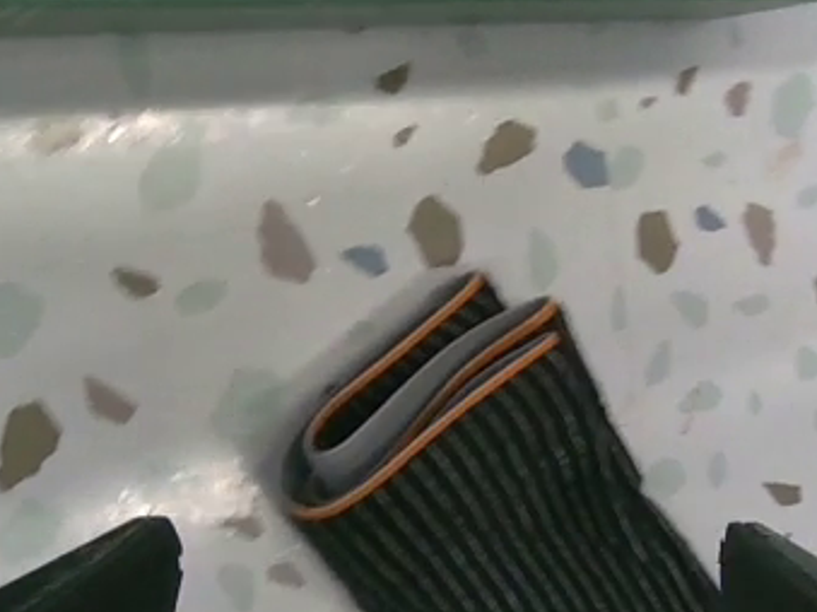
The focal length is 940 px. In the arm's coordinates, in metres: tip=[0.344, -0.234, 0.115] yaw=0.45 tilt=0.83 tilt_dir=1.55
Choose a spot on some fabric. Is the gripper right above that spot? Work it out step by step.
Fabric: at (488, 524)
Going straight down, the gripper lands at: (300, 447)
Error right in the picture ≈ 0.043 m
Error up in the picture ≈ -0.021 m
Picture right, in the arm's axes = (cos(yaw), sin(yaw)) = (cos(0.45), sin(0.45)) = (0.900, 0.435)
Picture up, in the arm's axes = (-sin(yaw), cos(yaw)) = (-0.435, 0.900)
Move = error right × picture right + error up × picture up = 0.043 × (0.900, 0.435) + (-0.021) × (-0.435, 0.900) = (0.048, 0.000) m
Goal = tip + move = (0.344, -0.234) + (0.048, 0.000) = (0.392, -0.234) m
Distance to move = √(0.048² + 0.000²) = 0.048 m
Lined up (within 0.02 m)? 0.048 ≥ 0.02, so no
